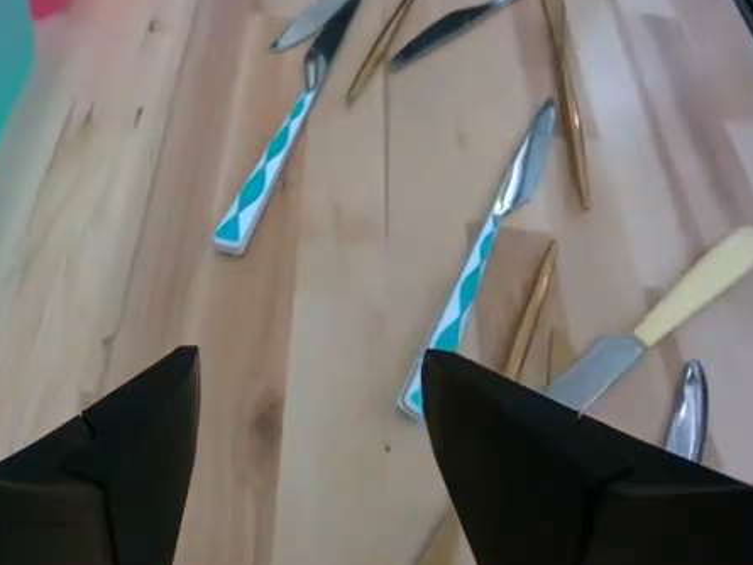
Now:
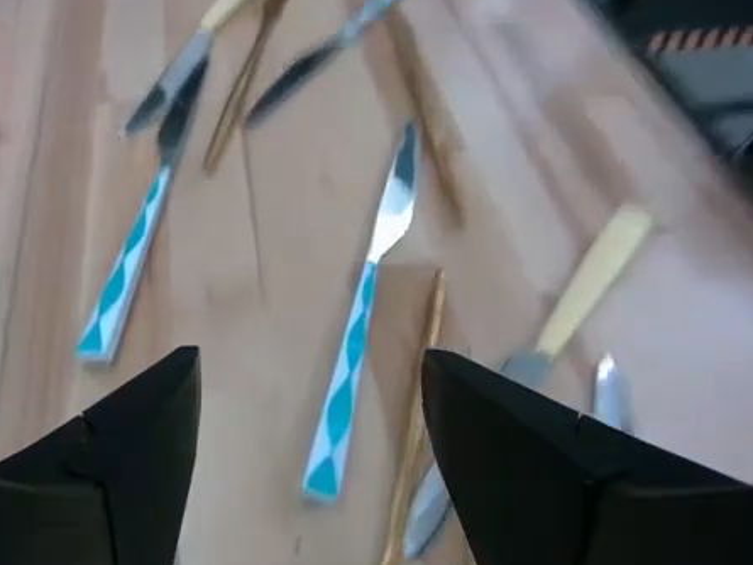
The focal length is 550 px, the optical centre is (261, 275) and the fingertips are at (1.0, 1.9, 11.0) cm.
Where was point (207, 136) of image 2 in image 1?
[353, 68]
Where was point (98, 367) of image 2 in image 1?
[229, 256]
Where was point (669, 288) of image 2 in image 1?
out of view
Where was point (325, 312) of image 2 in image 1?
[441, 257]
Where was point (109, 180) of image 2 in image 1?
[255, 88]
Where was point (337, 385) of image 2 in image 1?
[447, 323]
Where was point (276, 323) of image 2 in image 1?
[393, 258]
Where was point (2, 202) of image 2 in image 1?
[153, 87]
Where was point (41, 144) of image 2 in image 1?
[195, 39]
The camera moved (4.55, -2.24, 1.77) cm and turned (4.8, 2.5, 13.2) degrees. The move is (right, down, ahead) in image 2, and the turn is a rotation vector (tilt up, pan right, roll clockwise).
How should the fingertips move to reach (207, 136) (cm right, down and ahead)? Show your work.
Match in image 1: (353, 68)
Lens distortion: small
Without the rotation = (353, 68) rotated by (-4.8, -2.5, -13.2) degrees = (284, 107)
Parallax in x = 284 - 207 = 77 px
Pixels from centre = 284 - 261 = 23 px
Depth = (focal length * move right - pixels from centre * move ahead) / parallax = (550 * 4.55 - 23 * 1.77) / 77 = (2502.5 - 40.71) / 77 = 2461.79 / 77 = 32.0 cm
Right of the camera = (x - centre x) * depth / focal length = (207 - 261) * 32.0 / 550 = -3.1 cm
Down from the camera = (y - centre y) * depth / focal length = (136 - 275) * 32.0 / 550 = -8.1 cm
Offset = (right, down, depth) - fingertips = (-3.1, -8.1, 32.0) - (1.0, 1.9, 11.0) = (-4.1, -10.0, 21.0) cm
Between the fingers? no
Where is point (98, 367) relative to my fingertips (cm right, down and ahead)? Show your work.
Match in image 1: (229, 256)
Lens distortion: small
Without the rotation = (229, 256) rotated by (-4.8, -2.5, -13.2) degrees = (207, 312)
Parallax in x = 207 - 98 = 109 px
Pixels from centre = 207 - 261 = -54 px
Depth = (focal length * move right - pixels from centre * move ahead) / parallax = (550 * 4.55 - (-54) * 1.77) / 109 = (2502.5 - (-95.58)) / 109 = 2598.08 / 109 = 23.8 cm
Right of the camera = (x - centre x) * depth / focal length = (98 - 261) * 23.8 / 550 = -7.1 cm
Down from the camera = (y - centre y) * depth / focal length = (367 - 275) * 23.8 / 550 = 4.0 cm
Offset = (right, down, depth) - fingertips = (-7.1, 4.0, 23.8) - (1.0, 1.9, 11.0) = (-8.1, 2.1, 12.8) cm
Between the fingers? no
